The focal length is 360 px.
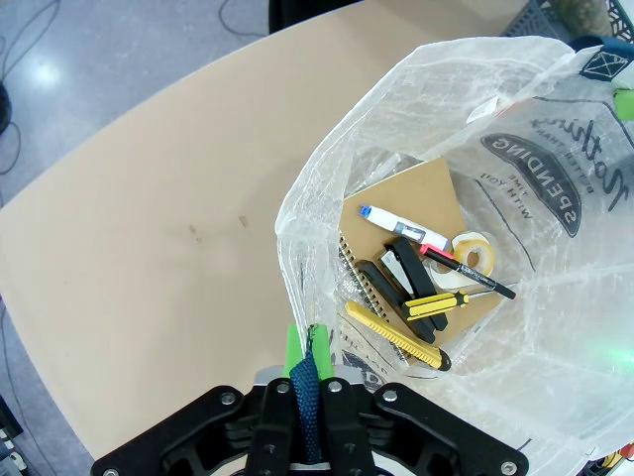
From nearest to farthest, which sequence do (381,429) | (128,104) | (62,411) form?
(381,429) < (62,411) < (128,104)

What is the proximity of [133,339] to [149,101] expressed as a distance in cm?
29.1

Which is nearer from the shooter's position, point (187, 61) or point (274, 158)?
point (274, 158)

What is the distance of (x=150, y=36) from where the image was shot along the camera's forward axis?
49.77 inches

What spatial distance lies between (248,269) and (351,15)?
34.5 cm

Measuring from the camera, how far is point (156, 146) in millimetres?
385

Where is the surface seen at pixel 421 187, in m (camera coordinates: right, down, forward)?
(0.087, -0.046, 0.289)

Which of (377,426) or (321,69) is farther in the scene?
(321,69)

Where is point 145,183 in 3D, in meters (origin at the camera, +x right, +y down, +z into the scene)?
(-0.201, -0.069, 0.385)

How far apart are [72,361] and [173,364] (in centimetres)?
15.3

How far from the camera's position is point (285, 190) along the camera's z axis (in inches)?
15.61

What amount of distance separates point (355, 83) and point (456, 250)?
23.5 cm

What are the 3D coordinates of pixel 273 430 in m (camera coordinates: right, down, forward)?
(-0.011, 0.047, 0.082)

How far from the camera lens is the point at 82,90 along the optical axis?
125.3 cm

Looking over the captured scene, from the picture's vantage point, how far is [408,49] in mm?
405

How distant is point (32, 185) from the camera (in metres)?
0.371

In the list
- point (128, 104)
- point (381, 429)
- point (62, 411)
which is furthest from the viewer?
point (128, 104)

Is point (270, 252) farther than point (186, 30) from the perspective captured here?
No

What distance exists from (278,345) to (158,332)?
0.479 feet

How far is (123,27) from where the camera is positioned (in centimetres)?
125.2

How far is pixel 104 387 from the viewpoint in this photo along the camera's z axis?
385 millimetres

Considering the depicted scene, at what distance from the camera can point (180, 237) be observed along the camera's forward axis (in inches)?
15.33

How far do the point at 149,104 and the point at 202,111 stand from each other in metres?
0.072
